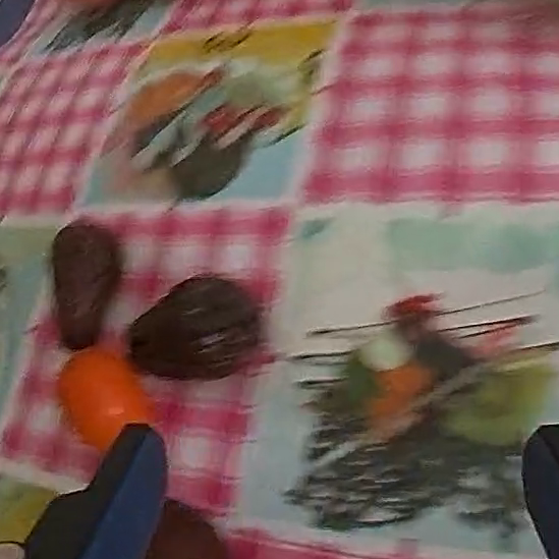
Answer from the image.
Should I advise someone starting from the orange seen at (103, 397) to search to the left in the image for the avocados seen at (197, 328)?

no

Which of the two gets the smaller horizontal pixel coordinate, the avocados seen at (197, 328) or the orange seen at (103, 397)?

the orange

